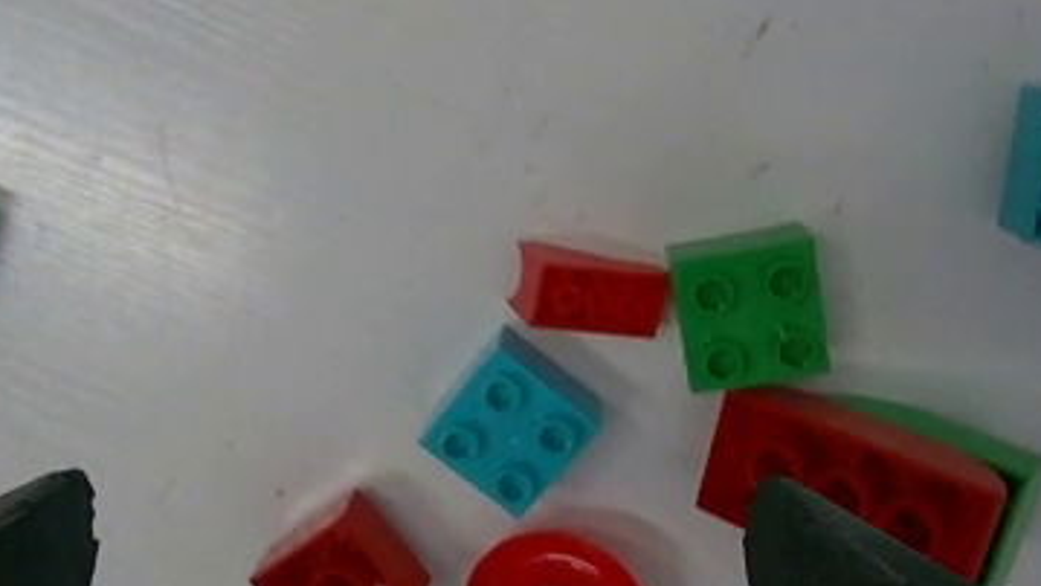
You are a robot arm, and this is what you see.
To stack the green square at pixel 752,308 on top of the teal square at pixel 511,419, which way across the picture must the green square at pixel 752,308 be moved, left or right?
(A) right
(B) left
B
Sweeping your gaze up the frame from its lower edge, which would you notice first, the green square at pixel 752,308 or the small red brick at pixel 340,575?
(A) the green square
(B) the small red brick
B
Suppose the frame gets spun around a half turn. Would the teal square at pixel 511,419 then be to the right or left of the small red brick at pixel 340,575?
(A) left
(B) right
A
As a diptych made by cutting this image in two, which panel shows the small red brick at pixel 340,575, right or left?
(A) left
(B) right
A
